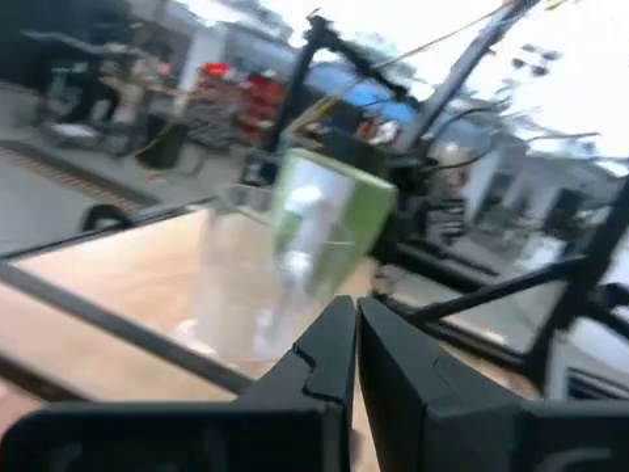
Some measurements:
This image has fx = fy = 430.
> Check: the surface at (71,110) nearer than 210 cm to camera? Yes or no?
No.
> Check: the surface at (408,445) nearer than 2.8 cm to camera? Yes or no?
No.
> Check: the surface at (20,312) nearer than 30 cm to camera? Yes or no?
Yes.
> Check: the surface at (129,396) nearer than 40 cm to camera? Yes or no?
Yes.
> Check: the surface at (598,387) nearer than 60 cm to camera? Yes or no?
No.
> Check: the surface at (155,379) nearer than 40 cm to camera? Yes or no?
Yes.
